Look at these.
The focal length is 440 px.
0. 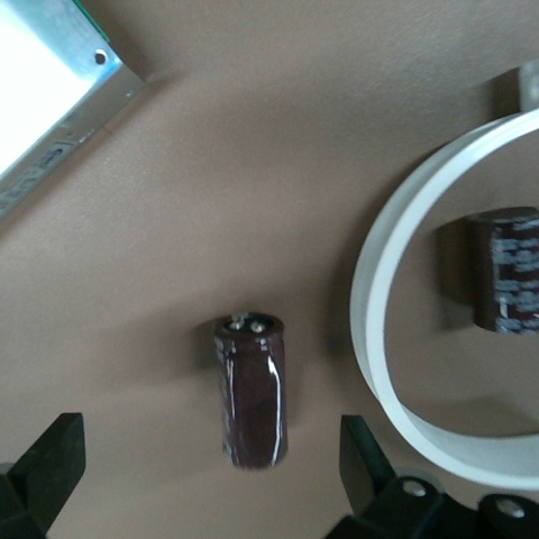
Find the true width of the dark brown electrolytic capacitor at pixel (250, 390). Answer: 2.6 cm
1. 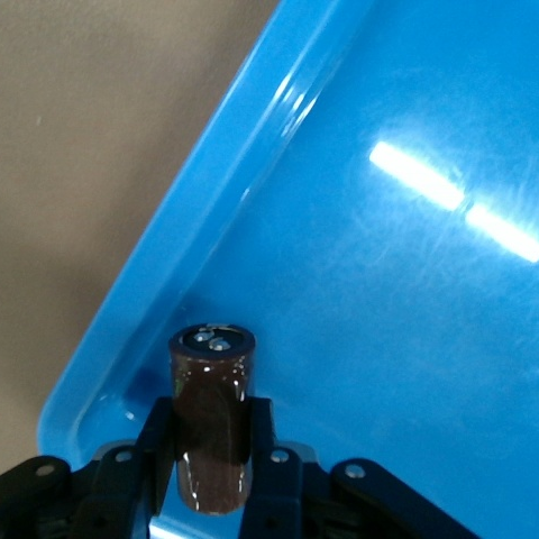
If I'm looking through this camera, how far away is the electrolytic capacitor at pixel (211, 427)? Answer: 13.9 cm
